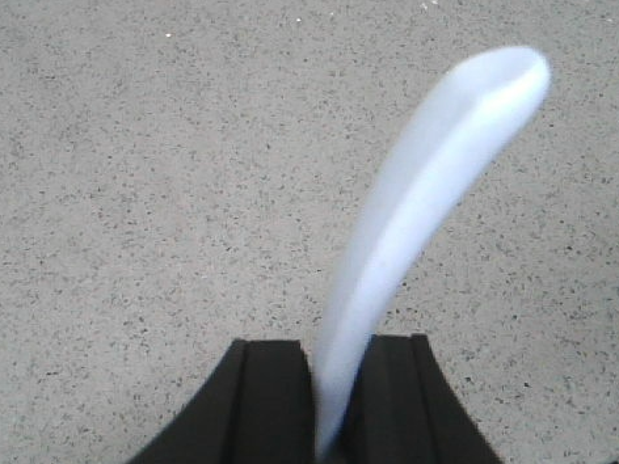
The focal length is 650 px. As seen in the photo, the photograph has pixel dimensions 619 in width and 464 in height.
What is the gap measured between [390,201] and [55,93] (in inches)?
14.91

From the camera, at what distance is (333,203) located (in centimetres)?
37.4

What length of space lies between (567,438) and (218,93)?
0.280 metres

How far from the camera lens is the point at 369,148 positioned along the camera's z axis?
0.390 meters

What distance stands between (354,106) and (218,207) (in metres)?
0.107

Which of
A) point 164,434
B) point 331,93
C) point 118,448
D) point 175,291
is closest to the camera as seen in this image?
point 164,434

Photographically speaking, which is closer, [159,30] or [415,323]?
[415,323]

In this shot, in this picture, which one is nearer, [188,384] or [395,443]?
[395,443]

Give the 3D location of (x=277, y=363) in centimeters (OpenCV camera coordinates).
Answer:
(-0.5, 2.1, 10.4)

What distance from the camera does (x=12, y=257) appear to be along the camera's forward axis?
0.367 meters

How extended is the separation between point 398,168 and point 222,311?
27.0cm

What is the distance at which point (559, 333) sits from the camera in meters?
0.335

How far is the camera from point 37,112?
1.349 ft

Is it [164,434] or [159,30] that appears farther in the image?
[159,30]

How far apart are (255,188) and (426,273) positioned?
111 mm

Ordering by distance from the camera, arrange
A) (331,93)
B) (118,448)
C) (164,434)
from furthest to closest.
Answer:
1. (331,93)
2. (118,448)
3. (164,434)

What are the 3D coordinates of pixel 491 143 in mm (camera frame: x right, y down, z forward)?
(24, -11, 83)

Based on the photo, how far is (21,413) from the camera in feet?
1.078

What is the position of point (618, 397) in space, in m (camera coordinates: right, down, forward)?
(0.153, 0.082, 0.321)

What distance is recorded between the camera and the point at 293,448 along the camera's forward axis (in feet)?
0.281

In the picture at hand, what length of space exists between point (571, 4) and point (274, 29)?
201 millimetres

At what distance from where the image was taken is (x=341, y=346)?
0.100m

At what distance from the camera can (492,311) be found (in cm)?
34.3
